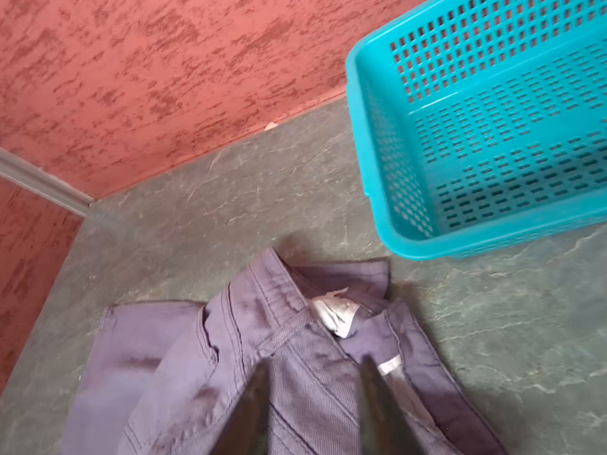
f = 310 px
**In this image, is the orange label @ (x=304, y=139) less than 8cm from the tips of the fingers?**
This photo doesn't show any orange label.

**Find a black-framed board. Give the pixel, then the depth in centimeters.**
There isn't a black-framed board in this view.

**Please say whether the white label @ (x=335, y=314) lies to the right of the robot's hand.**
Yes.

